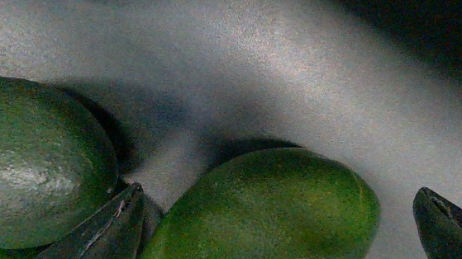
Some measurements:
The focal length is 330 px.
Q1. Across and up/down, how far is the green avocado at pixel (273, 228) from where the TCP is pointing?
A1. Left by 0.1 centimetres / down by 0.6 centimetres.

Q2. What distance is the green avocado at pixel (273, 228) from the camera at?
A2. Around 9.7 centimetres.

